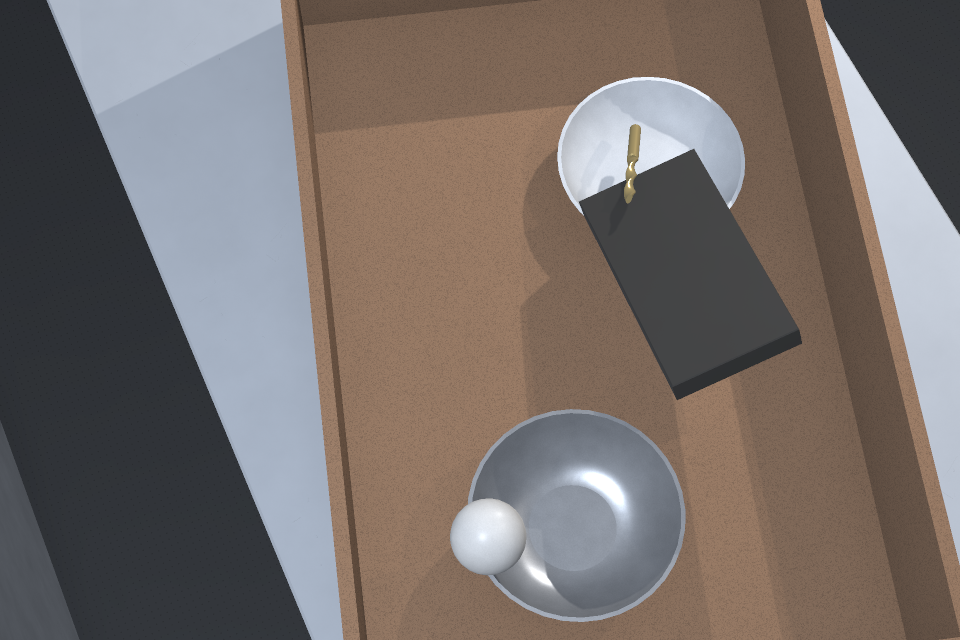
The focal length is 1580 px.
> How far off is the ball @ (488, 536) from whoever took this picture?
1.053 metres
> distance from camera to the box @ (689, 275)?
1.135 metres
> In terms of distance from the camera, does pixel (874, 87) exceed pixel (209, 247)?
Yes
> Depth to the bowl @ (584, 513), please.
1.153 metres
